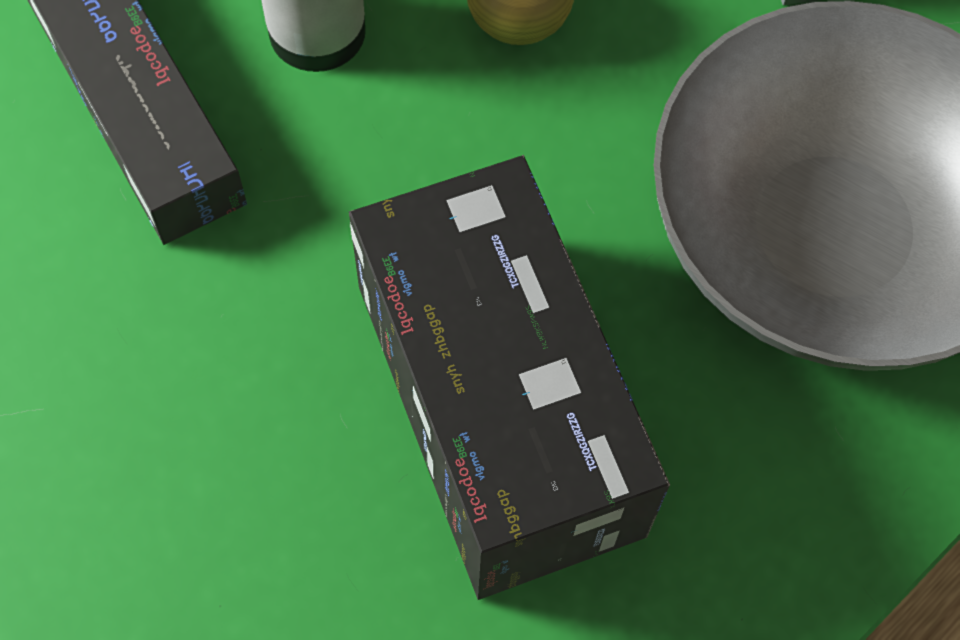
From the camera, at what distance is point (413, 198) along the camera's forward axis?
69.1 centimetres

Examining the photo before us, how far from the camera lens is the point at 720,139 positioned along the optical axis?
783mm

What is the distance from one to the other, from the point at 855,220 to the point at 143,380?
1.191ft

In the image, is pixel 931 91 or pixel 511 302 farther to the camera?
pixel 931 91

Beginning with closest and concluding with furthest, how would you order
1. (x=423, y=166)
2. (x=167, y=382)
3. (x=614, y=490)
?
1. (x=614, y=490)
2. (x=167, y=382)
3. (x=423, y=166)

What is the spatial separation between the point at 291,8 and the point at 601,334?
0.238 meters

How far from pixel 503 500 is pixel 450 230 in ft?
0.414

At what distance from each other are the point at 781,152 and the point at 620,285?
11.3 centimetres

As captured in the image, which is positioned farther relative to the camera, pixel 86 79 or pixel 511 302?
pixel 86 79

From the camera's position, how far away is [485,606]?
704 millimetres

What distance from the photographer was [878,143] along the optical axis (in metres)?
0.796

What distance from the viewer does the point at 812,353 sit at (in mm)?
693

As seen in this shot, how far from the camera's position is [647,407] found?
74.3cm

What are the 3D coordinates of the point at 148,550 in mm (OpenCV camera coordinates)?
(-153, 106, 711)

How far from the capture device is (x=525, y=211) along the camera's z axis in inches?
27.15

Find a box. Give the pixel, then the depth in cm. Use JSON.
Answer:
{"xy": [505, 376], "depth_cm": 65.8}

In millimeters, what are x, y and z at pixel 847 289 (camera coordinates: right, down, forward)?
(182, -15, 765)

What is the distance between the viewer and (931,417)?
0.744 meters
